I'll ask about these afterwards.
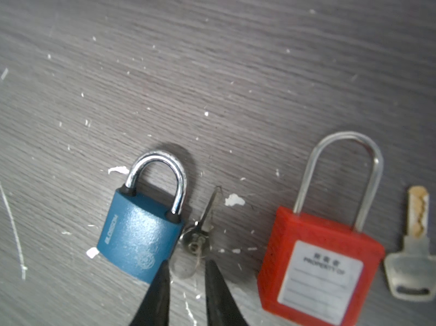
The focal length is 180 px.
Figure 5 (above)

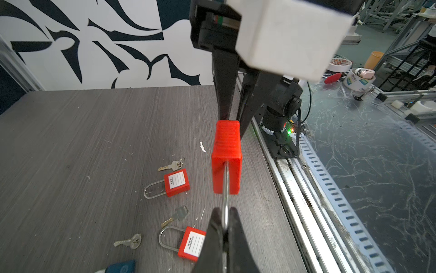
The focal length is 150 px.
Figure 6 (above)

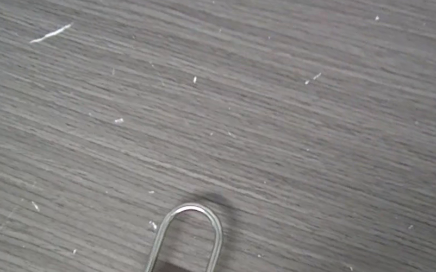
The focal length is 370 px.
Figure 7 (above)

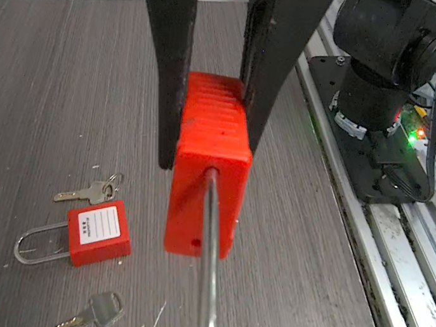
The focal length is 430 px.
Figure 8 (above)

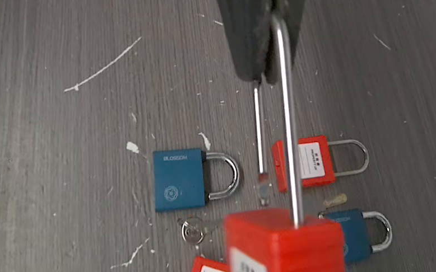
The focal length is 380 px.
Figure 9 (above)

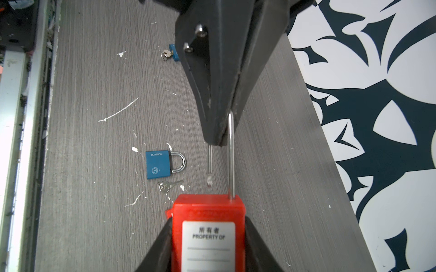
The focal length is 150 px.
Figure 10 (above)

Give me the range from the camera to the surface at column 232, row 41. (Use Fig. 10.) 7.6 centimeters
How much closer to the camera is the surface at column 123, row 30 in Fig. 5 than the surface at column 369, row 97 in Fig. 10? 34.2 centimeters
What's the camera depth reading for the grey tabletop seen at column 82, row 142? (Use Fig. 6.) 38.5 centimeters
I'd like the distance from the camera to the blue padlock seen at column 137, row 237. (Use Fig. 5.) 9.7 centimeters
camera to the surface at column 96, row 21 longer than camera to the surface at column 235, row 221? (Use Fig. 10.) yes
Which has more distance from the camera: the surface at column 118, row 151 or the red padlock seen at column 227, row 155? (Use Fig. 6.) the surface at column 118, row 151
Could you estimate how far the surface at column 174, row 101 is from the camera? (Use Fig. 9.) 33.7 centimeters
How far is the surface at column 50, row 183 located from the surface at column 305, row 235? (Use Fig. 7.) 12.9 centimeters
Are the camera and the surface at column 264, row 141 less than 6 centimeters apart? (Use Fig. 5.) no
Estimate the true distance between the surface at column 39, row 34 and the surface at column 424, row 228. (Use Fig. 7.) 21.7 centimeters
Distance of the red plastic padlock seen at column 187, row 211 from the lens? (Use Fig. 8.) 12.2 centimeters
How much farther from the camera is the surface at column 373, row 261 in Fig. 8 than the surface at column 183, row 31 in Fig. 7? 15.7 centimeters
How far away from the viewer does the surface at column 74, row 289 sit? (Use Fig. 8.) 32.5 centimeters
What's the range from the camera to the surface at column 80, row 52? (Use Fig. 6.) 50.9 centimeters
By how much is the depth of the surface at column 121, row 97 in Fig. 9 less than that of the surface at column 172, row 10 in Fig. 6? 14.0 centimeters
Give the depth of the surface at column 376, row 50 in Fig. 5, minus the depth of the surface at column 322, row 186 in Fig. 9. -23.3 centimeters
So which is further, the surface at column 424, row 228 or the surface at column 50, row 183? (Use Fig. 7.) the surface at column 50, row 183
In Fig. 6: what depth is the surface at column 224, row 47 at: 11.4 centimeters
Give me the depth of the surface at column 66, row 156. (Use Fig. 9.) 31.5 centimeters
